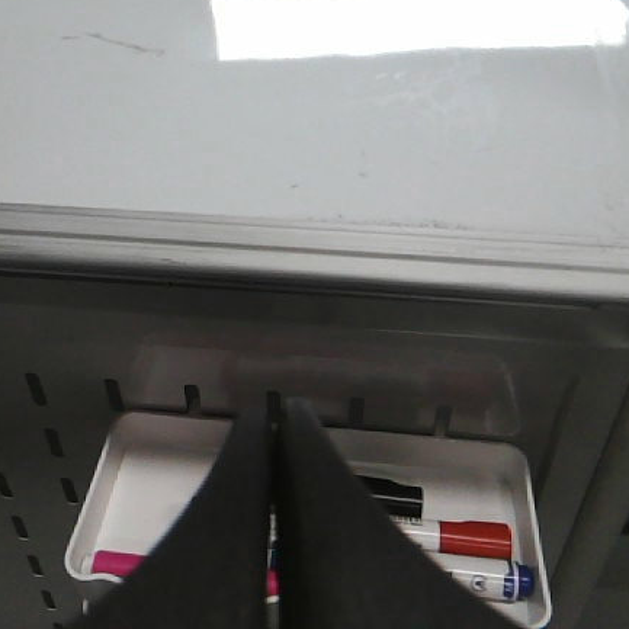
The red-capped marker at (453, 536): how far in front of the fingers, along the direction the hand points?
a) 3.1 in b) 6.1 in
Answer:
b
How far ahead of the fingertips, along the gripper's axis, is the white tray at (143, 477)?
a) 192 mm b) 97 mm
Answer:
a
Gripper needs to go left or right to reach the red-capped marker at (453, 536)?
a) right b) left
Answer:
a
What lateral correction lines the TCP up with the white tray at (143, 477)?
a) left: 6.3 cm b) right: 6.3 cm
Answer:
a
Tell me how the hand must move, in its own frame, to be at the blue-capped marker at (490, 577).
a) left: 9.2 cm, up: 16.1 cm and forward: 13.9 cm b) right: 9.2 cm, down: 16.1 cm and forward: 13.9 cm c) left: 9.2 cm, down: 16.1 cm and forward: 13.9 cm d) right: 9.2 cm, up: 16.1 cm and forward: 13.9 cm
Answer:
b
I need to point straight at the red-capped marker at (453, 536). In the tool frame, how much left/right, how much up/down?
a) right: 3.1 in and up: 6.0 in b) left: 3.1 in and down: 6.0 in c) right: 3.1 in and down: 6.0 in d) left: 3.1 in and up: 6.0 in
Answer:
c
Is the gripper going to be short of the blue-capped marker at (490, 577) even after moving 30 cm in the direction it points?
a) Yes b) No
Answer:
b
